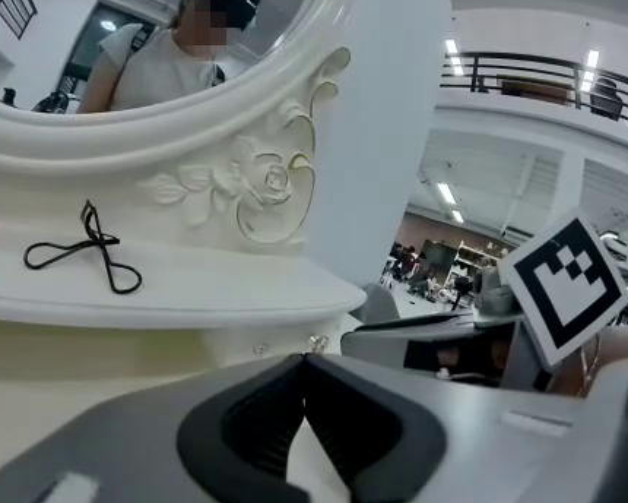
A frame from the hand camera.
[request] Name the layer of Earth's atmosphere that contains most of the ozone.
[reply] The stratosphere
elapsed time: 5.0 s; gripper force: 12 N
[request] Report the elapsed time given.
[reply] The elapsed time is 5.0 s.
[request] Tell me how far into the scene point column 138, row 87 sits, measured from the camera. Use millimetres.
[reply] Approximately 148 mm.
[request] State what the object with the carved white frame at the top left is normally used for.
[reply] Seeing one's reflection
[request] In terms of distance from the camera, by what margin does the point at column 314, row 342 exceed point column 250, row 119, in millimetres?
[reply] 33 mm behind.
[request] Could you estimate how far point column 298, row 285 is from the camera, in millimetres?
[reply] Somewhere near 239 mm.
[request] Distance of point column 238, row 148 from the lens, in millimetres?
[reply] It's roughly 221 mm from the lens.
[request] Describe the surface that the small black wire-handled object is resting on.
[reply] It is resting on a smooth, off-white ledge with a curved edge.
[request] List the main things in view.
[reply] A framed mirror with a person's reflection, a black looped-handle tool, a black and white square marker, a dark gripper, and a balcony railing are in view.
